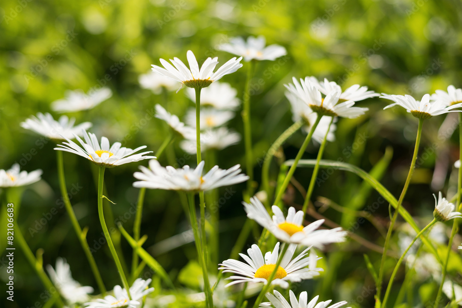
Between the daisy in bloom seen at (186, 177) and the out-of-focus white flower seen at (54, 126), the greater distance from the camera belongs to the out-of-focus white flower.
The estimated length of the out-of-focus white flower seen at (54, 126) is 0.042 meters.
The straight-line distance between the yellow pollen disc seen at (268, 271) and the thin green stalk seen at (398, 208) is 0.070 meters.
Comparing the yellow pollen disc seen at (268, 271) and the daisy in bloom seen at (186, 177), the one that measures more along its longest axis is the daisy in bloom.
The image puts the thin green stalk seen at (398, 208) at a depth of 0.259 meters.
